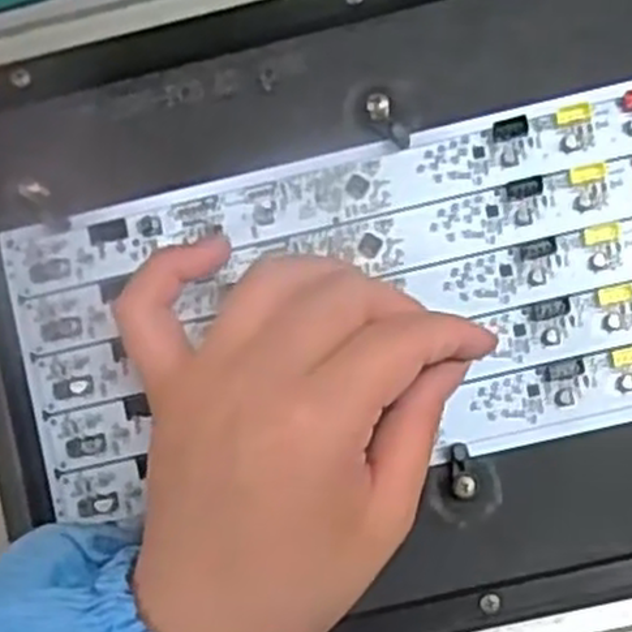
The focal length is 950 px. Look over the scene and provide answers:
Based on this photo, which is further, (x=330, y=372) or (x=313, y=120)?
(x=313, y=120)

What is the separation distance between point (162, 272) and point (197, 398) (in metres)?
0.050

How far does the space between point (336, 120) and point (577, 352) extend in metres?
0.123

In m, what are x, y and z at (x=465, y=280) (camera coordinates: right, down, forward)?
(0.055, -0.013, 0.347)

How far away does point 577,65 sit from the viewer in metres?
0.346

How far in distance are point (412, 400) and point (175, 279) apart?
8.7 cm

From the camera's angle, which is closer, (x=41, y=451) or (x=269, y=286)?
(x=269, y=286)

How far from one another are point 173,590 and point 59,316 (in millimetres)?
128

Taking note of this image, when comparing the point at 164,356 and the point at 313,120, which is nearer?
the point at 164,356

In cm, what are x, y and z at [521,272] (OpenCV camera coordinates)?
(7.5, -1.6, 34.3)

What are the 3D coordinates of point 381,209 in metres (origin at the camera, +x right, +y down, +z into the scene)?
(0.024, -0.039, 0.354)

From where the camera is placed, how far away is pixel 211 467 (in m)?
0.281

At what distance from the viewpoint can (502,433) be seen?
13.34 inches

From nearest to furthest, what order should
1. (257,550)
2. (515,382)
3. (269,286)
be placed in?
1. (257,550)
2. (269,286)
3. (515,382)

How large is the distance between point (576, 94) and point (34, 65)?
200mm

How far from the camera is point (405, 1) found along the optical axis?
14.06 inches

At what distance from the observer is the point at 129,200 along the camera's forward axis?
372mm

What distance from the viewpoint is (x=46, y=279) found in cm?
37.2

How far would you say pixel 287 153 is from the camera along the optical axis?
36.4 centimetres

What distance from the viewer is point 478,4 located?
35.4 cm

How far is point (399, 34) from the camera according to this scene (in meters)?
0.357

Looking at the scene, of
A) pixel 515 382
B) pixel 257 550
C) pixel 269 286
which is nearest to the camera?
pixel 257 550

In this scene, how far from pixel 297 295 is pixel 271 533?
7.6 cm
